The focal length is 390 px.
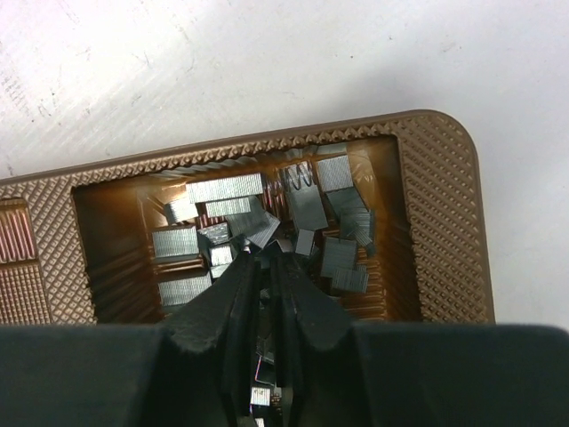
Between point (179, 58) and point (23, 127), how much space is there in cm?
7.3

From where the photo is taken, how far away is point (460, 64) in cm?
14.6

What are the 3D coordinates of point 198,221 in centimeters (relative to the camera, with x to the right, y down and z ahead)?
(-3.4, 0.3, 15.4)

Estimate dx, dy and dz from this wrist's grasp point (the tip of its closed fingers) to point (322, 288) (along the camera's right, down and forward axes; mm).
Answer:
(23, 12, 6)

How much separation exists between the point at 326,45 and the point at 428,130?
6.3cm

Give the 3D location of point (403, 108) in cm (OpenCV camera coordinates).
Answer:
(4.5, -4.0, 14.9)

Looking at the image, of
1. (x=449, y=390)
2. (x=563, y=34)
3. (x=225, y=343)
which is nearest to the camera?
(x=449, y=390)

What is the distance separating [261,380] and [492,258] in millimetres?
104

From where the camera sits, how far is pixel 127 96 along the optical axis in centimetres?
15.4

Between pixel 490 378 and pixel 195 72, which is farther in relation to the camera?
pixel 195 72

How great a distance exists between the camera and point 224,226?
15.1cm

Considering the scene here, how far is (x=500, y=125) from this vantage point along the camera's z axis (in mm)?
148

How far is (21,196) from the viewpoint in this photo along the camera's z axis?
0.113 meters

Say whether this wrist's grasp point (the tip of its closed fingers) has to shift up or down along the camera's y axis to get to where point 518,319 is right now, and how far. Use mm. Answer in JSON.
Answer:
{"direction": "down", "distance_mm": 25}

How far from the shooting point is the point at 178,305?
15.7 centimetres

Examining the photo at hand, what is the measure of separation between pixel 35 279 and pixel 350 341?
0.173 metres

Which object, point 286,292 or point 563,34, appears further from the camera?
point 563,34

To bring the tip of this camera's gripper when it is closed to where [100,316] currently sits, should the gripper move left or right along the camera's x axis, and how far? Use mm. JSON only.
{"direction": "left", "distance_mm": 51}

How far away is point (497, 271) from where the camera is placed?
0.154 m

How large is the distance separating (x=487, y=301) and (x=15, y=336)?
0.114m

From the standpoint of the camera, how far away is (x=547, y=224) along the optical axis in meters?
0.151

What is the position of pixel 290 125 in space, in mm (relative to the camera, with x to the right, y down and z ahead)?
(2, -34, 152)

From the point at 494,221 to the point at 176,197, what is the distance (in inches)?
4.94

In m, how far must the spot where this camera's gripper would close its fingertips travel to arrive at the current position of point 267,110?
0.059

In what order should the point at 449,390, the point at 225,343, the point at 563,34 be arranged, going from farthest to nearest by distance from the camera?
the point at 563,34
the point at 225,343
the point at 449,390

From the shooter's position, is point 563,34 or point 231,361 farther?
point 563,34

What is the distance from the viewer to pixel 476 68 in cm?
14.6
